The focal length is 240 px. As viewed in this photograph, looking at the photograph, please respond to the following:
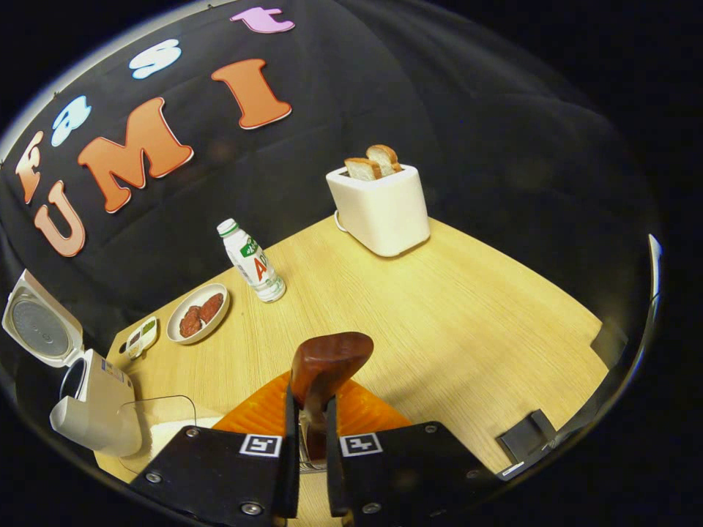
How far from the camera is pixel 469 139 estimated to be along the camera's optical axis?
0.59 meters

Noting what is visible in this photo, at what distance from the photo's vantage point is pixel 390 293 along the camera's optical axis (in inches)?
14.87

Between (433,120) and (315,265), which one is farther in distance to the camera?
(433,120)

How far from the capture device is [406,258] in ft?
1.44

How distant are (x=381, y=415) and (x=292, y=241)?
632 mm

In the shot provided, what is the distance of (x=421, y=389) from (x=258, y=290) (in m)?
0.36

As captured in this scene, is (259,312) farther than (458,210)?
No

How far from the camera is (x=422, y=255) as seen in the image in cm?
43.1

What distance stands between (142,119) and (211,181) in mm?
359

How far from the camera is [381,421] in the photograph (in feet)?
0.27

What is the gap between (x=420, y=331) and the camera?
29.7 cm

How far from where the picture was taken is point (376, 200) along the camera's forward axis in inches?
14.52

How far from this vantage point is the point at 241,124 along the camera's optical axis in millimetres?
518

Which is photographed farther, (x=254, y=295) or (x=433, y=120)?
(x=433, y=120)

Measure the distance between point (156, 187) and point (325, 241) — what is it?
55.9 cm

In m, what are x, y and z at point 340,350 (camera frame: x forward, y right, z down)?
(0.087, -0.003, 0.039)

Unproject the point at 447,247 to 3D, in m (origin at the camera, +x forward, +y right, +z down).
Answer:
(0.424, 0.184, -0.035)

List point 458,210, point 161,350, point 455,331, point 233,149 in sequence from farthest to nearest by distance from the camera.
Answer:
1. point 458,210
2. point 233,149
3. point 161,350
4. point 455,331

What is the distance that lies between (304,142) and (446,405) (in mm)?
771

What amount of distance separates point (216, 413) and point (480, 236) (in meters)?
0.96

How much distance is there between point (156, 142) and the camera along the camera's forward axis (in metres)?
0.42

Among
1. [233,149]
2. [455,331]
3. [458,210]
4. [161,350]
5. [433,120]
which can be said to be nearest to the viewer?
[455,331]

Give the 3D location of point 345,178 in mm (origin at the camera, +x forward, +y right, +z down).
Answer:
(434, -7, -188)
